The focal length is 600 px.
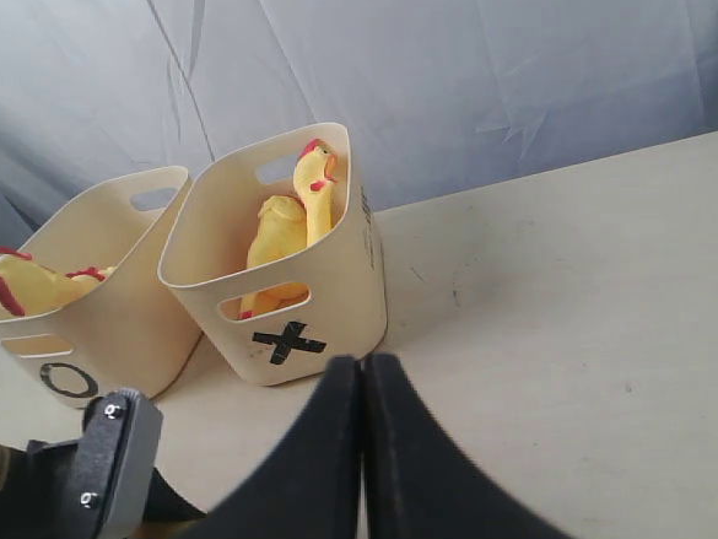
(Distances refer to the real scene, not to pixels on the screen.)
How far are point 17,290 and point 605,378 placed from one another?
0.451 meters

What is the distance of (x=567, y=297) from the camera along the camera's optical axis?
1.768ft

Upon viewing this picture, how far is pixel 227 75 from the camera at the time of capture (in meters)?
0.818

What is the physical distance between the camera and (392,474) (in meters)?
0.077

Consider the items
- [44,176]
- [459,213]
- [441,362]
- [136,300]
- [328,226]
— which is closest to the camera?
[441,362]

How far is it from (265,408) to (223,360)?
3.88 inches

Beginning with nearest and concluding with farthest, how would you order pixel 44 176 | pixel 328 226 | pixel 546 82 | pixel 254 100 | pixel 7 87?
pixel 328 226 → pixel 546 82 → pixel 254 100 → pixel 7 87 → pixel 44 176

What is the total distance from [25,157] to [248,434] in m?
0.712

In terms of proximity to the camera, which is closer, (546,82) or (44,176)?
(546,82)

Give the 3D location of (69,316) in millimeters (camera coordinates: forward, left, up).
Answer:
(537, 253, -40)

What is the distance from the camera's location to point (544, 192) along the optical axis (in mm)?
675

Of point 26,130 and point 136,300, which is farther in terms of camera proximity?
point 26,130

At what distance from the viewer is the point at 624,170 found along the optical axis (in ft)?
2.156

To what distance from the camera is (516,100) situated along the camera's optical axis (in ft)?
2.554

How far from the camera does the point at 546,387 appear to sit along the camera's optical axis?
474mm

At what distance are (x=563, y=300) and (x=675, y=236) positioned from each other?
0.398ft

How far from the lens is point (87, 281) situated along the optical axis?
0.563m

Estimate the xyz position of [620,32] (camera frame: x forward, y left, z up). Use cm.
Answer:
(70.3, -30.8, 27.9)

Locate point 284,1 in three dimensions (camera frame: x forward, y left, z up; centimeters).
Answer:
(73.7, 9.3, 33.2)

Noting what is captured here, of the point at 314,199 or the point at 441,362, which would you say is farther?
the point at 314,199

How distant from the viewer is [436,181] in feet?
2.904

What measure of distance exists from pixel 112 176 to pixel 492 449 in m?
0.778

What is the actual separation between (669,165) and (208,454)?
1.778 ft
